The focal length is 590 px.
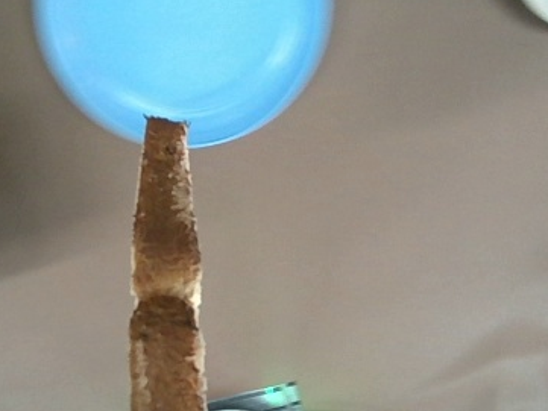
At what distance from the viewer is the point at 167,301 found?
134mm

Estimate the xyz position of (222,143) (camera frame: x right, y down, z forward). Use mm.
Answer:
(-44, -51, 498)

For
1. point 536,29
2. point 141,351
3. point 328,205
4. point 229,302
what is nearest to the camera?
point 141,351

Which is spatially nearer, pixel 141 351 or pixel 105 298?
pixel 141 351

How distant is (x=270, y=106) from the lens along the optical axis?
471 millimetres

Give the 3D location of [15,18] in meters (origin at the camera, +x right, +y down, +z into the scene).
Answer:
(-0.186, -0.134, 0.417)

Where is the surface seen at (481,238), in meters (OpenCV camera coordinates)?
(0.205, 0.035, 0.607)

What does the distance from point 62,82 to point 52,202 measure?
110 mm

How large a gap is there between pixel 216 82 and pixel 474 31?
0.673 feet

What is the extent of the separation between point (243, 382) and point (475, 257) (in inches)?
11.38

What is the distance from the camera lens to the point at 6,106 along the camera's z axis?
44.9cm

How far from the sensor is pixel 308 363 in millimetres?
670

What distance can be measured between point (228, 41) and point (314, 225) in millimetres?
196

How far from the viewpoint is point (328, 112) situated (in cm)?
50.3

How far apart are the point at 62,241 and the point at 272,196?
19.6cm

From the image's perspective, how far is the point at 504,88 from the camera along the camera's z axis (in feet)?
1.708

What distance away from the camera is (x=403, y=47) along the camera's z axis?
0.484m

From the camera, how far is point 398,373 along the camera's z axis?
2.314 feet

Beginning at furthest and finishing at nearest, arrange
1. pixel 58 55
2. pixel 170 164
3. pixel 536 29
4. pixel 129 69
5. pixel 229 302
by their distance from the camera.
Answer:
pixel 229 302 → pixel 536 29 → pixel 129 69 → pixel 58 55 → pixel 170 164

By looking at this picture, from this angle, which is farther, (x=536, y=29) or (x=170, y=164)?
(x=536, y=29)

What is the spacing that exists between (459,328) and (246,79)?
0.392 metres

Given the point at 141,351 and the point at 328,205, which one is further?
the point at 328,205

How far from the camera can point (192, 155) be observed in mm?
500
